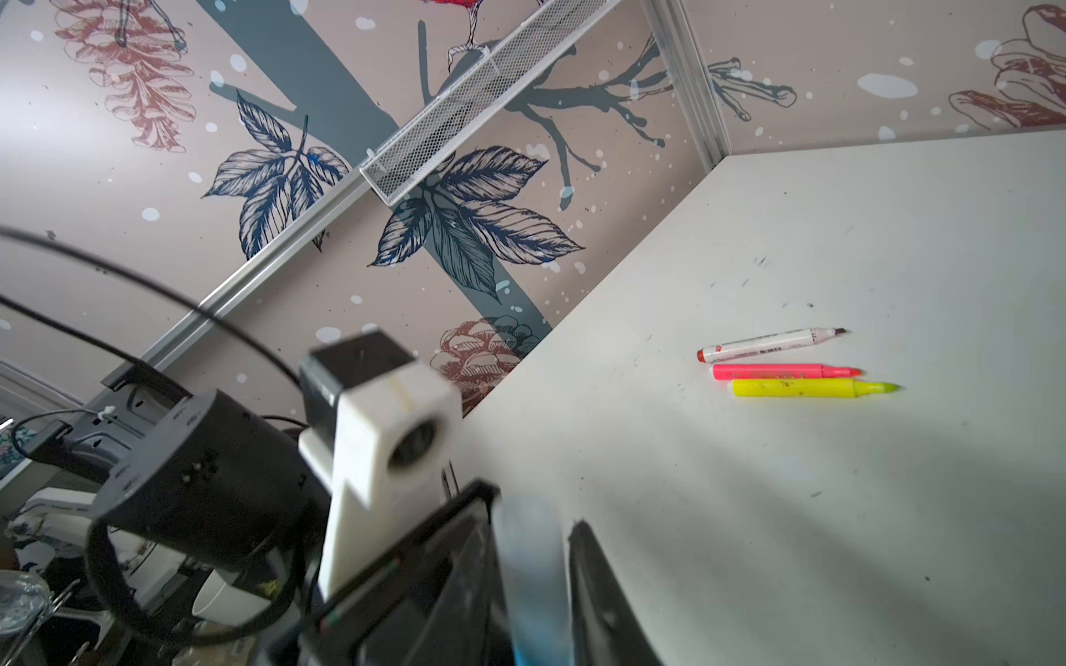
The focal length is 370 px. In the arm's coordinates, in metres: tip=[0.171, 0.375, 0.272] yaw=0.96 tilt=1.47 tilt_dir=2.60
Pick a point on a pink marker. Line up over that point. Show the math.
Pink marker: pixel (786, 371)
Where the gripper would land: below the image
Error right in the image ~ 0.132 m
Error up in the image ~ 0.217 m
Image right, in the arm's axes = (cos(yaw), sin(yaw)) = (cos(0.96), sin(0.96)) = (0.574, 0.819)
Image up, in the arm's axes = (-sin(yaw), cos(yaw)) = (-0.819, 0.574)
Move = error right * image right + error up * image up = 0.132 * (0.574, 0.819) + 0.217 * (-0.819, 0.574) = (-0.102, 0.233) m
Goal = tip + move = (0.171, 0.375) + (-0.102, 0.233) = (0.069, 0.608) m
Length of the move = sqrt((-0.102)**2 + 0.233**2) = 0.254 m
Lined up before moving (within 0.02 m)? 0.254 >= 0.02, so no
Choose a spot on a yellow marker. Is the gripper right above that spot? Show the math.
Yellow marker: pixel (745, 387)
Where the gripper would land: below the image
Error right in the image ~ 0.096 m
Error up in the image ~ 0.220 m
Image right, in the arm's axes = (cos(yaw), sin(yaw)) = (cos(0.96), sin(0.96)) = (0.574, 0.819)
Image up, in the arm's axes = (-sin(yaw), cos(yaw)) = (-0.819, 0.574)
Move = error right * image right + error up * image up = 0.096 * (0.574, 0.819) + 0.220 * (-0.819, 0.574) = (-0.125, 0.205) m
Goal = tip + move = (0.171, 0.375) + (-0.125, 0.205) = (0.046, 0.580) m
Length of the move = sqrt((-0.125)**2 + 0.205**2) = 0.240 m
Lined up (within 0.02 m)? 0.240 >= 0.02, so no
